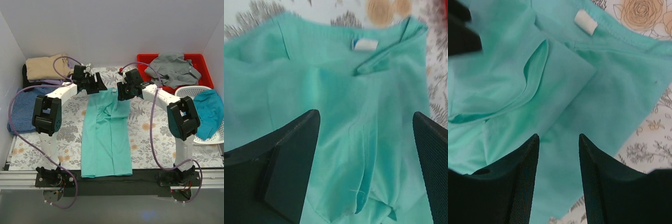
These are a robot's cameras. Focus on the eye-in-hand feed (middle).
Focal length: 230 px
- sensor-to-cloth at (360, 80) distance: 0.248 metres
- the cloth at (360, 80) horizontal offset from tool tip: Left 0.006 metres
